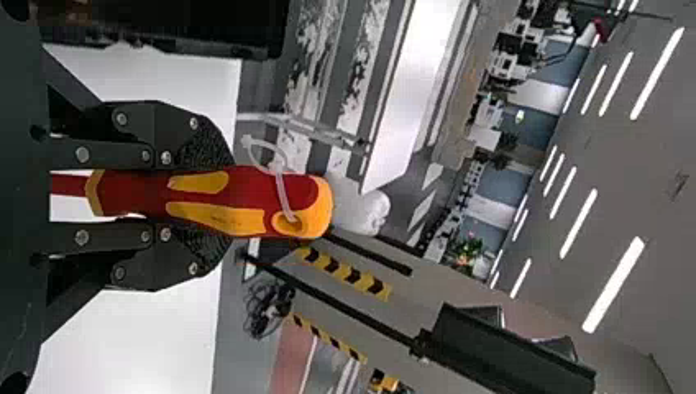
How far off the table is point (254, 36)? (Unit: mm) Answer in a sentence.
Its height is 109 millimetres.
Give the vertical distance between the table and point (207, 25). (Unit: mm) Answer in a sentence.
It's 38 millimetres up.
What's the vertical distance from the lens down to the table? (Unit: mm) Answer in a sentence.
The camera is at 406 millimetres.
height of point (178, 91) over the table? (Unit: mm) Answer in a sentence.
It's 0 millimetres up.
